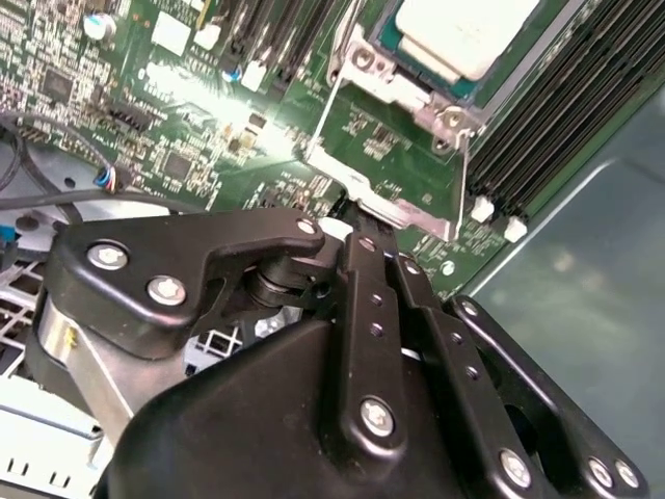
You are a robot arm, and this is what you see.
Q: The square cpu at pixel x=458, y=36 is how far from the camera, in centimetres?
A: approx. 15.7 centimetres
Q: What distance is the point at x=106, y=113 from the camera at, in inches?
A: approx. 7.2 inches
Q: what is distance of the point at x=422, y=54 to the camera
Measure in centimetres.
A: approx. 16.2 centimetres
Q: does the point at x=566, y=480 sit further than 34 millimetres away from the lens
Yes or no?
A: yes
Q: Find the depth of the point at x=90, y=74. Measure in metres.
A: approx. 0.175 metres
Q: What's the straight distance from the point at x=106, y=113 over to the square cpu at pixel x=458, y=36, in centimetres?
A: approx. 15.4 centimetres
